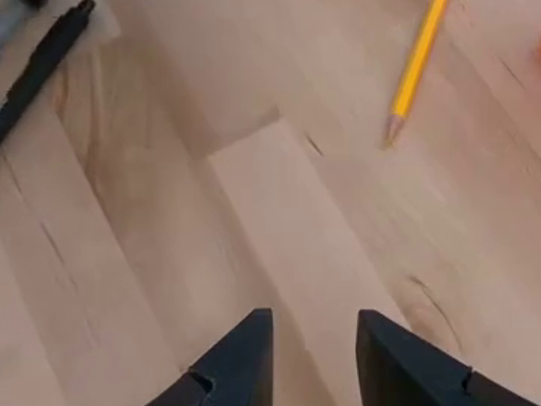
Of the black pen at (58, 43) or the yellow pencil at (439, 2), which would a left-moving sweep hit last?
The black pen.
Sweeping a sheet leftward across the whole view, which ends up covered first: the yellow pencil at (439, 2) or the black pen at (58, 43)?
The yellow pencil.
